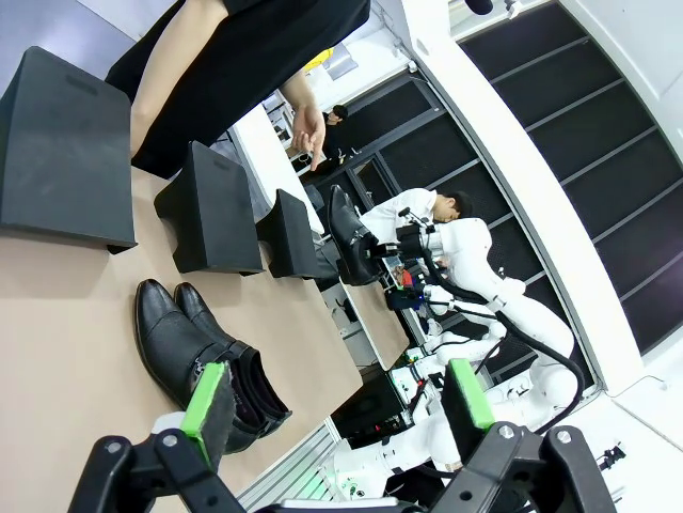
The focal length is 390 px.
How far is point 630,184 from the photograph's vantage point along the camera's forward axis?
3.623 meters

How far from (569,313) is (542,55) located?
3346 mm

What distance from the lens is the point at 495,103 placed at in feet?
14.277

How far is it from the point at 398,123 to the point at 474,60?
1391 mm

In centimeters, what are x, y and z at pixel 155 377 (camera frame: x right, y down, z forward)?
(-25.1, 15.6, 46.7)

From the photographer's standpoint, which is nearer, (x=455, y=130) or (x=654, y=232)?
(x=654, y=232)

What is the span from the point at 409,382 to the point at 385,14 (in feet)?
14.978

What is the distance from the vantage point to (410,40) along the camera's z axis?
4371 millimetres

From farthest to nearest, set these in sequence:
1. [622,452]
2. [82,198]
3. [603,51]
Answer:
[603,51], [622,452], [82,198]

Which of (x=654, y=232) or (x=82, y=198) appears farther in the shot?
(x=654, y=232)

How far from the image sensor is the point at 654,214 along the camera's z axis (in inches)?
136.81

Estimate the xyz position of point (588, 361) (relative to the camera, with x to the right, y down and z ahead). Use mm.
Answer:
(2902, 1165, 3792)

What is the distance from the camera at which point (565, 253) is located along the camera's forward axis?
389.0 cm

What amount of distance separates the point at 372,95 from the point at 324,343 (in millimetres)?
4868

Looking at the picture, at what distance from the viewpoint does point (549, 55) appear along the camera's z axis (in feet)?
13.413

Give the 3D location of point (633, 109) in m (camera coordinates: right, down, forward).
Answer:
(3.695, -1.928, 3.614)

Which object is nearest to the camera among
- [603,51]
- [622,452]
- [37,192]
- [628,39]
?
[37,192]

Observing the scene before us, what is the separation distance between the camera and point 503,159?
4.266 meters

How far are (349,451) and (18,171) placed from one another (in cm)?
107.6

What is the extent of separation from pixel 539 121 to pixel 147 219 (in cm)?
475.8

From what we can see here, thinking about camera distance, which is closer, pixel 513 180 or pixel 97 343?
pixel 97 343

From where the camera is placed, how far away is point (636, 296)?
3520mm

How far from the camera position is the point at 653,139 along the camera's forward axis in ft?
11.485
